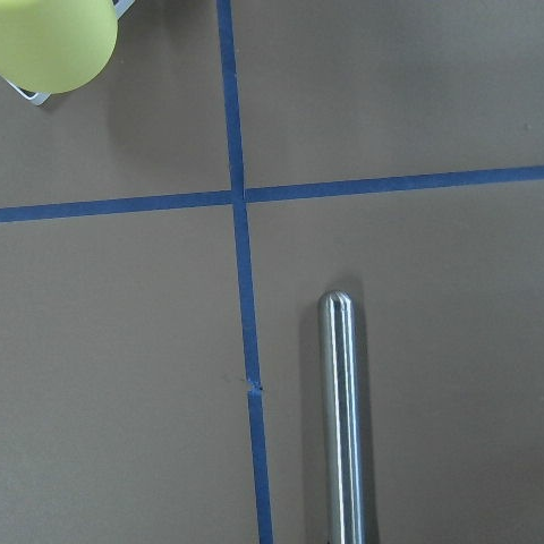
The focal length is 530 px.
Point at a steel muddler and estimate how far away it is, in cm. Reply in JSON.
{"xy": [342, 418], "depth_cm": 36.0}
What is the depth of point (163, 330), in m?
0.374
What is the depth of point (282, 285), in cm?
37.3
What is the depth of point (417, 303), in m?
0.373
